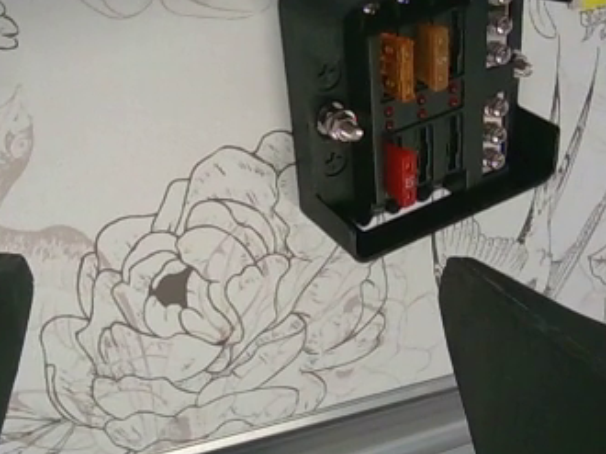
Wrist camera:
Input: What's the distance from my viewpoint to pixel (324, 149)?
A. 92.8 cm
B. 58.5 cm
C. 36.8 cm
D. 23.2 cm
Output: D
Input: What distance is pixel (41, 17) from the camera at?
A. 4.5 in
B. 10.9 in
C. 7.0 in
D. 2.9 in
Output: C
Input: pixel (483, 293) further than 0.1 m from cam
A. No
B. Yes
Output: B
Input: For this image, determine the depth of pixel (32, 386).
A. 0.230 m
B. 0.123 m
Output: A
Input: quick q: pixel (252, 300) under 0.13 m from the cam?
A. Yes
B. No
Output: B
